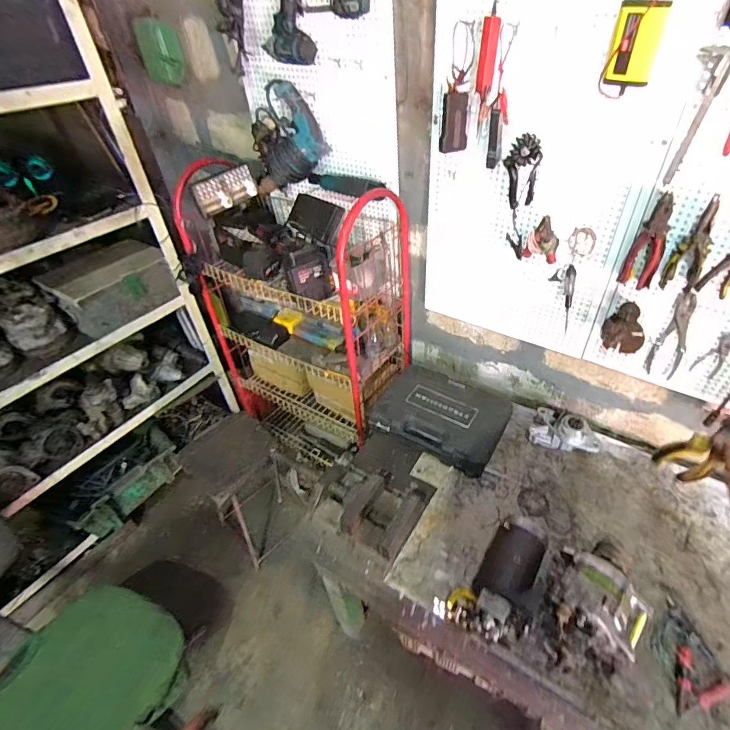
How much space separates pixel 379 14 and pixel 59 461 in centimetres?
150.6

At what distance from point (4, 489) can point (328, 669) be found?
1.05 metres

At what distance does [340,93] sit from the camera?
3.530ft

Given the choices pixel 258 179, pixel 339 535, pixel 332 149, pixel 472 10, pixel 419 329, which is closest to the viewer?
pixel 472 10

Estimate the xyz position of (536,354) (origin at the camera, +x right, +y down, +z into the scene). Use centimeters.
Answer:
(55.0, -3.7, 127.5)

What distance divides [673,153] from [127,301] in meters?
1.51

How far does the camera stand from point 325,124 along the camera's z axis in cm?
116.0

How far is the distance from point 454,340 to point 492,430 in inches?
14.60

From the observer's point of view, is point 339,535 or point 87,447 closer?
point 339,535

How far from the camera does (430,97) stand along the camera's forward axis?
3.190ft

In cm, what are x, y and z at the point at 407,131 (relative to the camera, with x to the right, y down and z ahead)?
(11.8, -62.2, 107.6)

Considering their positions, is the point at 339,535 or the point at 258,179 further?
the point at 258,179

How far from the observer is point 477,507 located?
1121 mm

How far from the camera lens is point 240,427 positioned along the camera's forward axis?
1887mm

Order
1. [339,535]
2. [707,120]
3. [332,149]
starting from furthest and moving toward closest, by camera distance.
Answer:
1. [332,149]
2. [339,535]
3. [707,120]

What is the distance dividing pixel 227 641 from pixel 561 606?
110.4 cm

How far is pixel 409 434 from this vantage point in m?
1.26

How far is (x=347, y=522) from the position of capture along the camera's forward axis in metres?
1.05

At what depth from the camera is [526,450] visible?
1228mm

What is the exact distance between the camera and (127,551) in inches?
66.31

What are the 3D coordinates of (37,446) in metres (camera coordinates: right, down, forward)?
(-0.942, 0.232, 1.371)

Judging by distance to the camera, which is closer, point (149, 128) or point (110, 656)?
point (110, 656)

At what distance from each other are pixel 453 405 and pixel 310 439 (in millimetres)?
832
